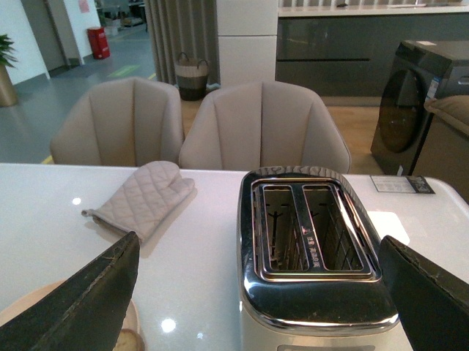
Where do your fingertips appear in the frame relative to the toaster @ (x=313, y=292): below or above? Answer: above
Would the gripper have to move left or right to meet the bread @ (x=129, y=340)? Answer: left
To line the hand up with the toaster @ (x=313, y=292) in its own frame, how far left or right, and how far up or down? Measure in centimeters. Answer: right 6.2 centimeters and down 14.8 centimeters
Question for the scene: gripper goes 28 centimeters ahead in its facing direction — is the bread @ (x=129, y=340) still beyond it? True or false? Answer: false
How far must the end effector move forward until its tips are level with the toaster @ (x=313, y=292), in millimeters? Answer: 98 millimeters
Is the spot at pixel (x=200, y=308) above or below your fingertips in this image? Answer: below
